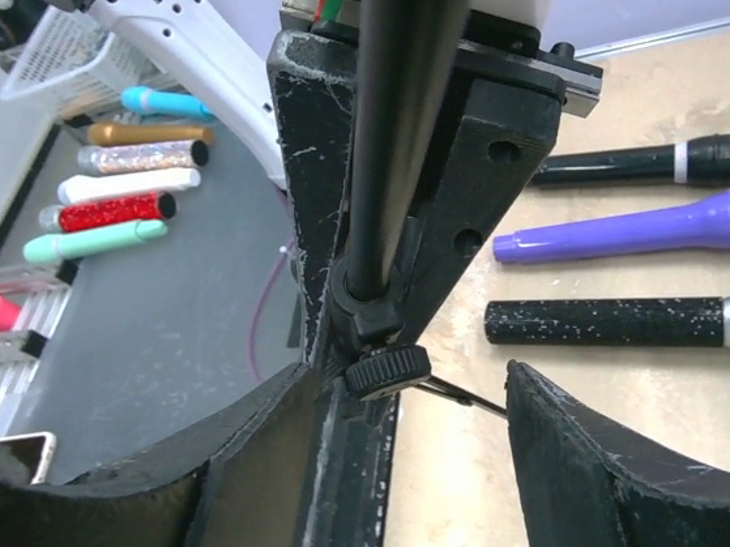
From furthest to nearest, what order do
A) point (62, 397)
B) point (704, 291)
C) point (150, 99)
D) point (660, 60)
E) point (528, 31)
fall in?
point (150, 99), point (62, 397), point (660, 60), point (704, 291), point (528, 31)

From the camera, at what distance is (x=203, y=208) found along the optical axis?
30.70 inches

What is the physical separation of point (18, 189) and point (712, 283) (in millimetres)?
2970

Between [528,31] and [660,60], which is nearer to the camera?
[528,31]

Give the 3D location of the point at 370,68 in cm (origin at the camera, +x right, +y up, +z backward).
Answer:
(0.1, 2.5, -7.0)

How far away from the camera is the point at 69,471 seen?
2.101 feet

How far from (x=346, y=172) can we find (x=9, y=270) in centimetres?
86.6

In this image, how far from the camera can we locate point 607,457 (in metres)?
0.079

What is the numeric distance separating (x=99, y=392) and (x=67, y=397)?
0.051 metres

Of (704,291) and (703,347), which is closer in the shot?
(703,347)

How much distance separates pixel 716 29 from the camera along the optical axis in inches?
23.43

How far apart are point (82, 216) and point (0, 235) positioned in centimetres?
215.1

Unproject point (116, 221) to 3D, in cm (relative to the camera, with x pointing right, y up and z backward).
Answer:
(-33.4, 7.1, -79.8)

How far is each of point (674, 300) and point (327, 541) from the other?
343 millimetres

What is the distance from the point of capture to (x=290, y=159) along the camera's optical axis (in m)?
0.150

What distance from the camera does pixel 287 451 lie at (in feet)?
0.386

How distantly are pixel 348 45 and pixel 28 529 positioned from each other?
11.1 centimetres

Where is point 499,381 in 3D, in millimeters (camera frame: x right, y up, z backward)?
(118, -94, -485)

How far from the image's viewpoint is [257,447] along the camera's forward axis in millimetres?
97

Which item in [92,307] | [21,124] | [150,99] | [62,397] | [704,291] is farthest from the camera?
[21,124]

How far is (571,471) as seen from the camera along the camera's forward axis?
85 millimetres

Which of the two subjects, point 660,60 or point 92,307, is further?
point 92,307

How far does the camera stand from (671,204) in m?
0.495
